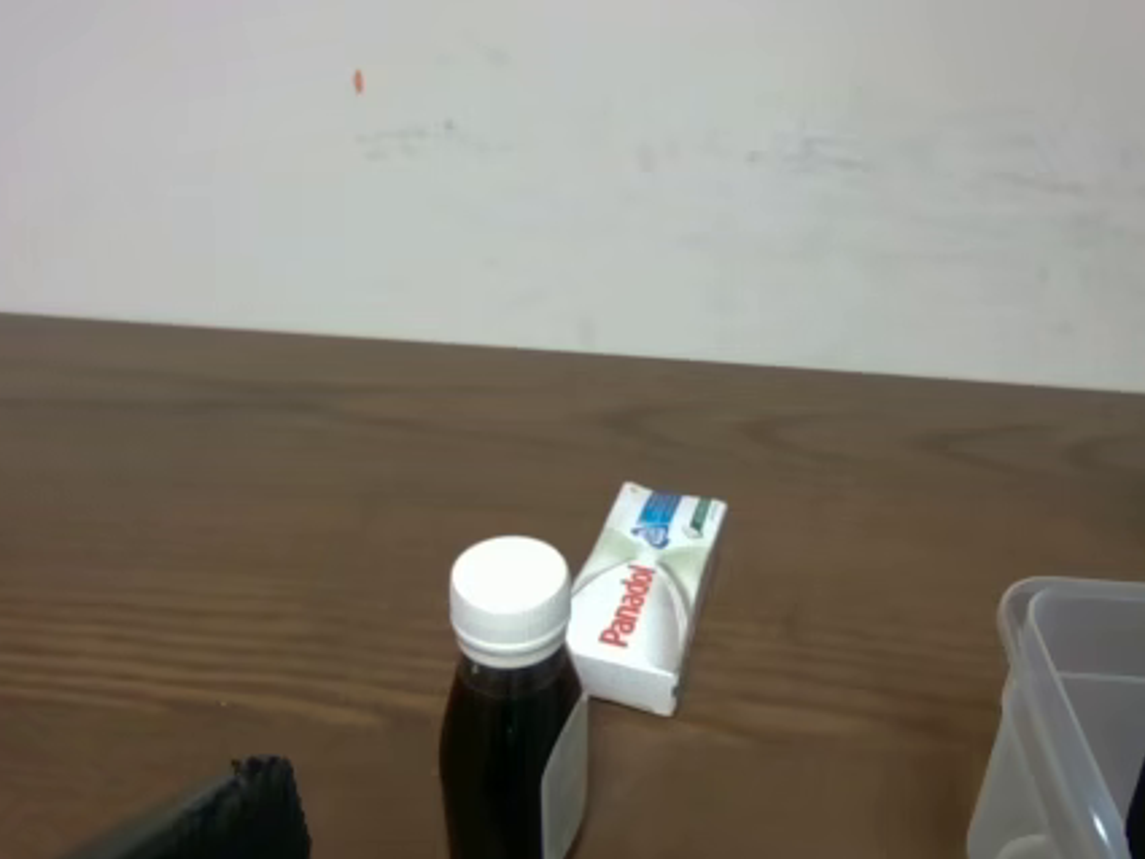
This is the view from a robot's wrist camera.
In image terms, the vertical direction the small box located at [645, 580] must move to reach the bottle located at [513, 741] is down.
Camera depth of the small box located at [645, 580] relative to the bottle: farther.
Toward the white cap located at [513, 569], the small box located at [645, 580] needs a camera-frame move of 2.5 cm to the left, 1.7 cm up and 13.4 cm back.
